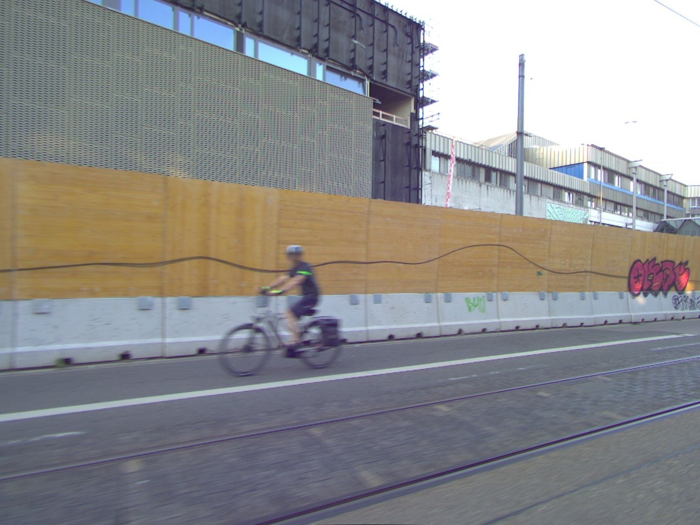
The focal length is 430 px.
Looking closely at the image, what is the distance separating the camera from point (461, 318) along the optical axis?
10.6 m

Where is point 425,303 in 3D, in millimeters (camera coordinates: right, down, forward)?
(1792, 941, 10152)

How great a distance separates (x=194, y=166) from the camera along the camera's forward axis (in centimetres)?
2264

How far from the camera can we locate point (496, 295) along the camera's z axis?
11265 mm

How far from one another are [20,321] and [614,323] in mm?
14322

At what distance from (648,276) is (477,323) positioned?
26.9ft

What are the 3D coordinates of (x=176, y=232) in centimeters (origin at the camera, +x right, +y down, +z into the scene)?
(-300, -50, 766)

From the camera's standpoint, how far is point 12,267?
21.8 ft

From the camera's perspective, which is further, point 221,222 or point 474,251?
point 474,251

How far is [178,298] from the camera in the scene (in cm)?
766

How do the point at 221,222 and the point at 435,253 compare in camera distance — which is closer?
the point at 221,222

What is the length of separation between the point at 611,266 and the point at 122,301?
13.9 m

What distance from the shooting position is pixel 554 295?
487 inches

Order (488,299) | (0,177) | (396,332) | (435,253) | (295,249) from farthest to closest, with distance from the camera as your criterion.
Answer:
(488,299)
(435,253)
(396,332)
(295,249)
(0,177)

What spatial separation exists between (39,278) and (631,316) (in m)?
15.9

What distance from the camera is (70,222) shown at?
6954 mm

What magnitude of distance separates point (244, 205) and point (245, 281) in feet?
4.50

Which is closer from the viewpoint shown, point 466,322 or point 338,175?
point 466,322

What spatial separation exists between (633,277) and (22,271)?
1640cm

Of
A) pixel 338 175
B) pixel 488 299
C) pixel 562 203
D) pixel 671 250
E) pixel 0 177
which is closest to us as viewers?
pixel 0 177

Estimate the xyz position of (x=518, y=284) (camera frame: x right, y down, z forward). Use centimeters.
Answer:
(467, 58, 1170)

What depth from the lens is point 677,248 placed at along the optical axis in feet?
50.3

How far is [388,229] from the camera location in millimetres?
9667
